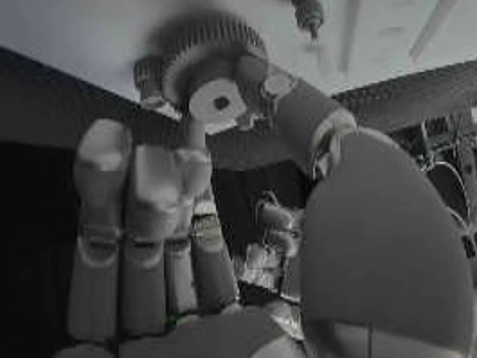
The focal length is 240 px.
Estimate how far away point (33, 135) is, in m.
0.178
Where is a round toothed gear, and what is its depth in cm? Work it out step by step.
Location: (204, 49)
Edges: (168, 97), (241, 20)
Apparent span = sqrt((241 - 168)^2 + (97 - 20)^2) = 106 px
Real span: about 5.2 cm
Depth = focal length * real span / apparent span = 240 * 5.2 / 106 = 11.8 cm
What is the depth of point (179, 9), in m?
0.102
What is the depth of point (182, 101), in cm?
13.5
